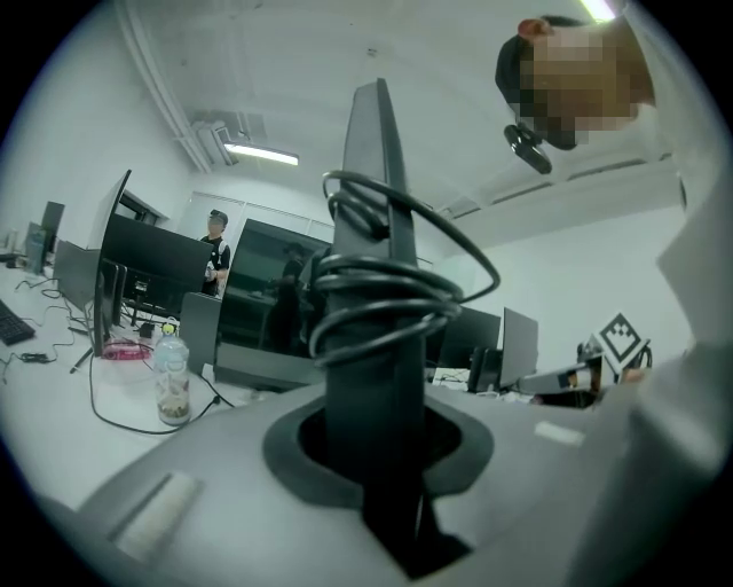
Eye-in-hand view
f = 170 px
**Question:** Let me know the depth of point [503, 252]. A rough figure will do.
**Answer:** 93 in

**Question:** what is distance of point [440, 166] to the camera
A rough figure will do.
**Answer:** 89 in

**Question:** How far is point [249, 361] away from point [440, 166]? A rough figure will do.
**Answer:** 126 in

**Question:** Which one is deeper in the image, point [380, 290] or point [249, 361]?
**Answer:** point [249, 361]

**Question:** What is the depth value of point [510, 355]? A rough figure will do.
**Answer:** 26 in

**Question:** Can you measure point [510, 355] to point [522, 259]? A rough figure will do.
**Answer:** 90 in

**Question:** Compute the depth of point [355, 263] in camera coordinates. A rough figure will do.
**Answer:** 3 in

